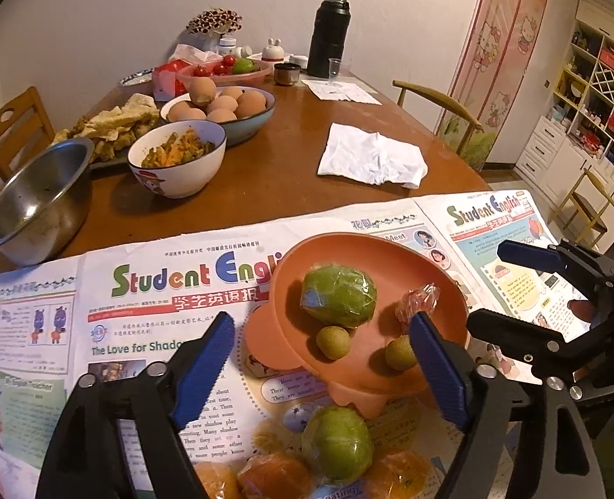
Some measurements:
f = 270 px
camera range to the newspaper-covered desk at pixel x=277, y=175: 32.0 centimetres
camera range to the wrapped green fruit at pixel x=338, y=295: 17.2 centimetres
camera range to the orange plate at pixel x=443, y=275: 20.9 centimetres
camera range to point x=478, y=387: 6.4 centimetres
camera range to point x=486, y=159: 198.9 centimetres
camera range to point x=328, y=273: 18.1 centimetres
point x=124, y=352 camera depth: 15.6 centimetres
nearer to lens (point x=354, y=456 / point x=217, y=198): point x=354, y=456
